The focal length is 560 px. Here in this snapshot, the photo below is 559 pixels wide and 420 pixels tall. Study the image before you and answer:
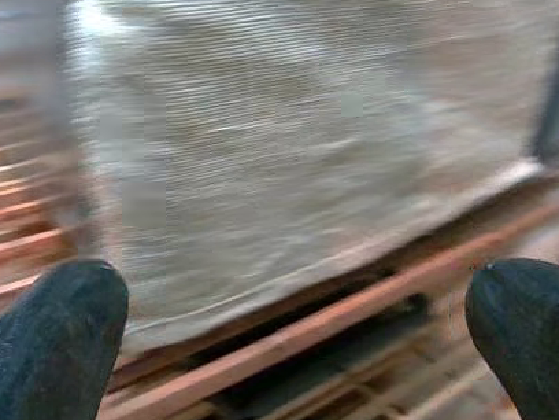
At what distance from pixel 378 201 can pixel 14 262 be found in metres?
0.23

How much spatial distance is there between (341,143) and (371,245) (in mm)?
74

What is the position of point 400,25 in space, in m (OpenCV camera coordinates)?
(0.054, -0.083, 0.256)

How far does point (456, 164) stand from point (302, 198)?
0.12m

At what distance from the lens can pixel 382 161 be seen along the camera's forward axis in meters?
0.29

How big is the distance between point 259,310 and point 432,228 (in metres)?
0.13

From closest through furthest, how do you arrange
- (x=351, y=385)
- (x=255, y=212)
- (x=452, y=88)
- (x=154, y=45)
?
(x=154, y=45)
(x=255, y=212)
(x=452, y=88)
(x=351, y=385)

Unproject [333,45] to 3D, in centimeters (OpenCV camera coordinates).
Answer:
(2.2, -6.8, 23.7)

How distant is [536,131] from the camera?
0.40m

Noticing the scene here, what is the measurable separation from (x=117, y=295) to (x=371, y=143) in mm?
202

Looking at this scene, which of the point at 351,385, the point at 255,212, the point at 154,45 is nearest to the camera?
the point at 154,45

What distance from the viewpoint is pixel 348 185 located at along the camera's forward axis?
279 millimetres

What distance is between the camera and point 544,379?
3.15 inches

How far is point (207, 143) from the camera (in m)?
0.22

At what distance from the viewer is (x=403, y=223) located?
1.064 ft

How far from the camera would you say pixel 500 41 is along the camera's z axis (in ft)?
1.03

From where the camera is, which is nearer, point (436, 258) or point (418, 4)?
point (418, 4)

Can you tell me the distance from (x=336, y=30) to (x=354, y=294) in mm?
160

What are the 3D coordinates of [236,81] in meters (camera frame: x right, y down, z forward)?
(-0.017, -0.049, 0.215)

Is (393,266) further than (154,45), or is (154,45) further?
(393,266)

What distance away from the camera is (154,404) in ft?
0.81

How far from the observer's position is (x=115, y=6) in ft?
0.61
